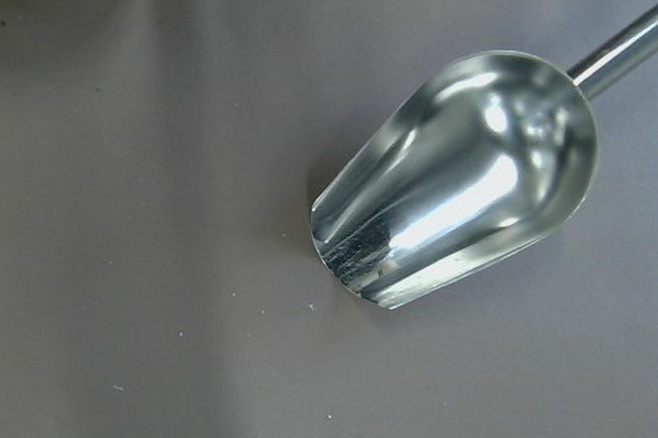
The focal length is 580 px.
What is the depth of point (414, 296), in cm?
30.9
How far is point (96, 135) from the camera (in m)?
0.325
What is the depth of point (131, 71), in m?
0.324
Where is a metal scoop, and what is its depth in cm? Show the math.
Pixel: (456, 179)
Edges: (448, 66), (572, 215)
Size in pixels = √((572 − 448)² + (215 − 66)²) = 194 px
Real size ≈ 9.6 cm
Distance from the camera = focal length × real size ÷ size in pixels = 580 × 9.6 ÷ 194 = 28.7 cm
